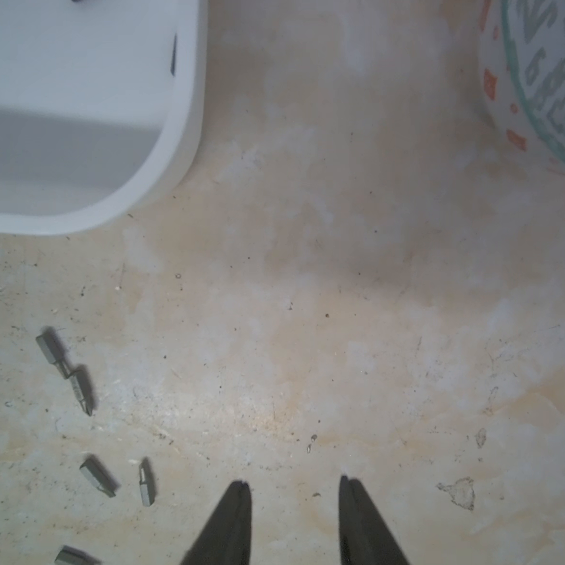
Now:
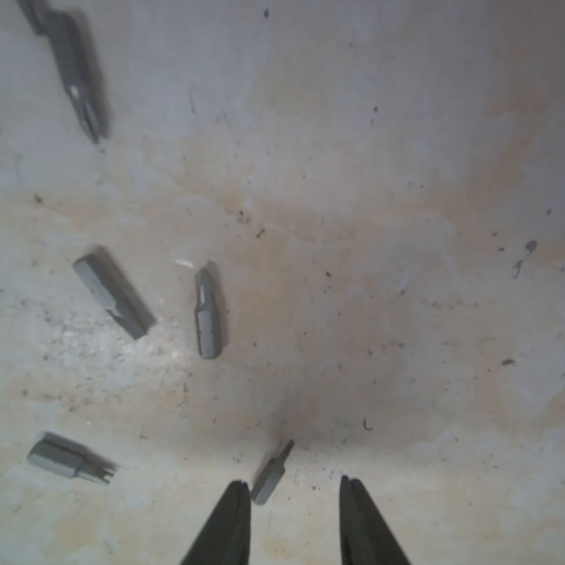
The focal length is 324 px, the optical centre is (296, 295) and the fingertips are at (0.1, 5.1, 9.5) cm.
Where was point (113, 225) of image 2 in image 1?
[99, 445]
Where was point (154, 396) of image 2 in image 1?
[121, 523]
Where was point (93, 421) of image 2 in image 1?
[89, 538]
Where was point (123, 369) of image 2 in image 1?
[104, 510]
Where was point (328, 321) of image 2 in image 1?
[211, 480]
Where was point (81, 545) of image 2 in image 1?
out of view
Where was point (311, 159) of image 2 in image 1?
[192, 410]
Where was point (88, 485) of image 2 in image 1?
out of view
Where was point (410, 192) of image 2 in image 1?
[243, 418]
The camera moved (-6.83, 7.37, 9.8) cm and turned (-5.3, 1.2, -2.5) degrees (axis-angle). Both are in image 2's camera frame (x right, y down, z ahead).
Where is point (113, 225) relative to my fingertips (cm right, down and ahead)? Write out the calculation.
Match in image 1: (99, 445)
Lens distortion: small, but non-square pixels can throw off triangulation
Depth by eye ~ 8.7 cm
Right of the camera = (x - centre x) * depth / focal length = (113 - 296) * 8.7 / 324 = -4.9 cm
Down from the camera = (y - centre y) * depth / focal length = (225 - 295) * 8.7 / 324 = -1.9 cm
Offset = (right, down, depth) - fingertips = (-4.9, -1.9, 8.7) - (0.1, 5.1, 9.5) = (-5.0, -7.0, -0.8) cm
Would the fingertips close on that exact spot? no
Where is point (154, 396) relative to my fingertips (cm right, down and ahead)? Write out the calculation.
Match in image 1: (121, 523)
Lens distortion: small, but non-square pixels can throw off triangulation
Depth by eye ~ 10.2 cm
Right of the camera ~ -4.5 cm
Down from the camera ~ 2.9 cm
Offset = (right, down, depth) - fingertips = (-4.5, 2.9, 10.2) - (0.1, 5.1, 9.5) = (-4.6, -2.2, 0.7) cm
Would the fingertips close on that exact spot? no
